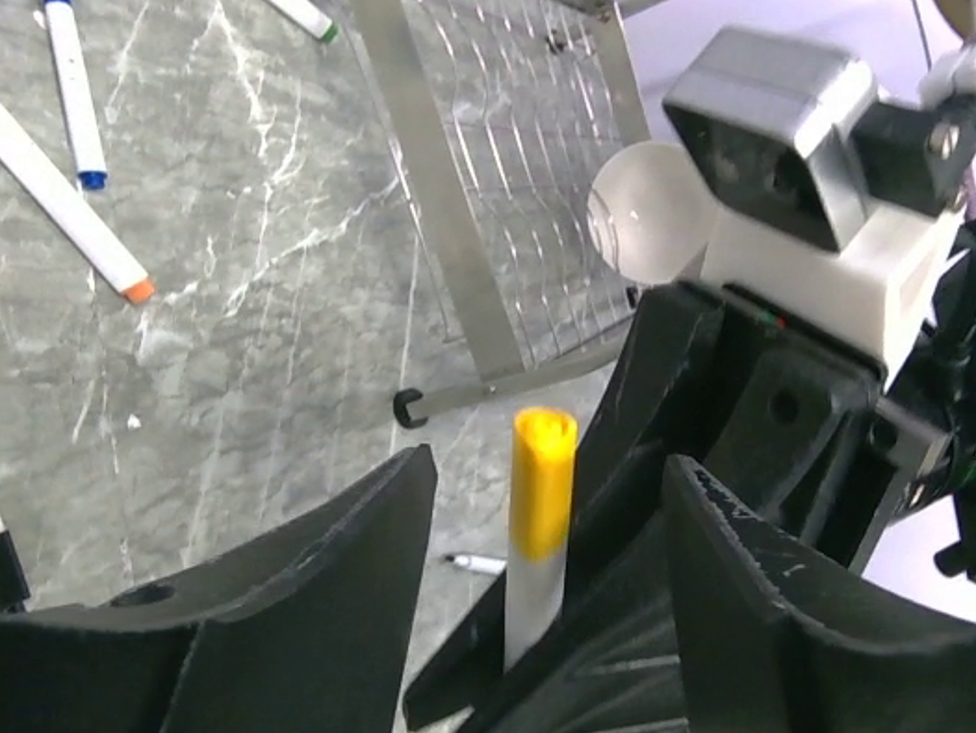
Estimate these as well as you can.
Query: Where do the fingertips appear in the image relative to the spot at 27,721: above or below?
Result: Above.
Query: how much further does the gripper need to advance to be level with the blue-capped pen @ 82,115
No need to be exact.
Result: 7 inches.
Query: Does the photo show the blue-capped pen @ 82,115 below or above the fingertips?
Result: Above.
